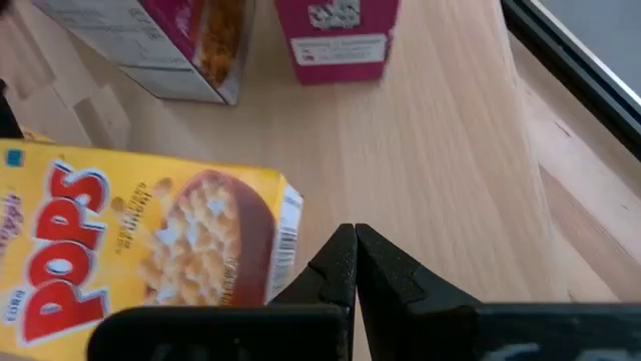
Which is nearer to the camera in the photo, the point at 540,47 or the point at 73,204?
the point at 73,204

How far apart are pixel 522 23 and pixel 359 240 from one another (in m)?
0.325

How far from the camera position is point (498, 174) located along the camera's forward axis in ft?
0.485

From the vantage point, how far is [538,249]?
0.140m

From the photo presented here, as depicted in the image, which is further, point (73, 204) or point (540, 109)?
point (540, 109)

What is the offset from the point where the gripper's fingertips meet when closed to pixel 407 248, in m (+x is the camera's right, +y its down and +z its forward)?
(0.025, 0.011, 0.035)

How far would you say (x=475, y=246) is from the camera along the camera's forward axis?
0.142 metres

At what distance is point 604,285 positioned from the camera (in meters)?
0.270

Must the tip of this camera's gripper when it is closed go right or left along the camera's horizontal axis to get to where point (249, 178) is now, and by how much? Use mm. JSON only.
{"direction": "left", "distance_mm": 37}

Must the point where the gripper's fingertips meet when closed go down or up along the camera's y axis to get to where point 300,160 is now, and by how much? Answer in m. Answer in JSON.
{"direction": "up", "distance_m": 0.028}

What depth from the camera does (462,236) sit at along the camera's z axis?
143 mm

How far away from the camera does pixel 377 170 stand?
0.152 meters

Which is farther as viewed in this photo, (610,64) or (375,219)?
(610,64)

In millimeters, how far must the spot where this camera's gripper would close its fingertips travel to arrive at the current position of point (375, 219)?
40

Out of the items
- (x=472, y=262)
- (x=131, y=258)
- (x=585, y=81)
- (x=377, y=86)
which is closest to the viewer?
(x=131, y=258)

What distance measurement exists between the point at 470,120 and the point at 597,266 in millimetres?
224

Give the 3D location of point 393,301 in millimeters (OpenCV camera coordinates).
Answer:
(13, 24, 64)

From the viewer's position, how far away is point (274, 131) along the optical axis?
0.160 m

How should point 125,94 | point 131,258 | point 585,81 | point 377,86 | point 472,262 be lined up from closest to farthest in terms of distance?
point 131,258 → point 472,262 → point 377,86 → point 585,81 → point 125,94

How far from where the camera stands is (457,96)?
0.515 feet

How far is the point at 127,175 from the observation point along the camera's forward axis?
118mm

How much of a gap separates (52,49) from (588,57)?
549 mm

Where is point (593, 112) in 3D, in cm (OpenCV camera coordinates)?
(24.5, -6.2, 29.7)

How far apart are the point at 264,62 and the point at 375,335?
0.141 metres

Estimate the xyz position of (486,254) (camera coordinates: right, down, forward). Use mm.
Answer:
(69, 32, 141)

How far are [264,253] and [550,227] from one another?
0.124m

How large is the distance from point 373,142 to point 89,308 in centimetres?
12.8
